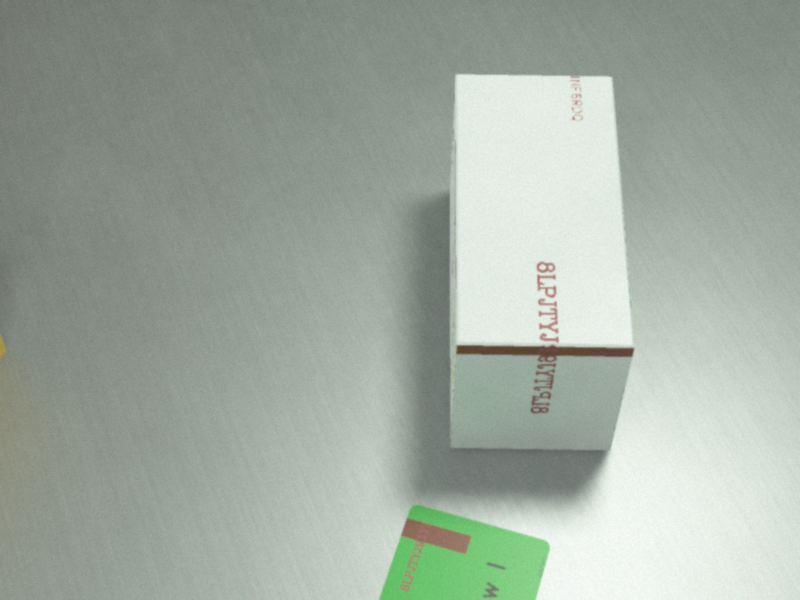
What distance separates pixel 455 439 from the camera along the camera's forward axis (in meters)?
0.586

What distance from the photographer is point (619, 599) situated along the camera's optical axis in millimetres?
557

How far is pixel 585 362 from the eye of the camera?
540 millimetres

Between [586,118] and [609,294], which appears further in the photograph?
[586,118]

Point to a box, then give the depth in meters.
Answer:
(537, 264), 0.551 meters

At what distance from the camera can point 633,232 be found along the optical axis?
65.2cm

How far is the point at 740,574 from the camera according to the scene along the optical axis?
1.845 ft

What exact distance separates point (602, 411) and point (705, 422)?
0.180 ft

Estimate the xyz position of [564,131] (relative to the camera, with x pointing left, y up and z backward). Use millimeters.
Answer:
(-62, 64, -586)

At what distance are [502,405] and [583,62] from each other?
21.0 cm

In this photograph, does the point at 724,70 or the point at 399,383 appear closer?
the point at 399,383

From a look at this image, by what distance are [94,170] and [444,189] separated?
0.152 meters

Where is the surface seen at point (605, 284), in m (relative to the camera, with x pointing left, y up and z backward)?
(-0.073, 0.005, -0.546)

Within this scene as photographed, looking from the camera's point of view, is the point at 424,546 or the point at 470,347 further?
the point at 424,546

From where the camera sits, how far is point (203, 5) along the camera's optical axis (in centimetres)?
72.7

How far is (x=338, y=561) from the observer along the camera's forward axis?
565mm

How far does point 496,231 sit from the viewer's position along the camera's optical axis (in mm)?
559

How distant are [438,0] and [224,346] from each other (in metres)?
0.214
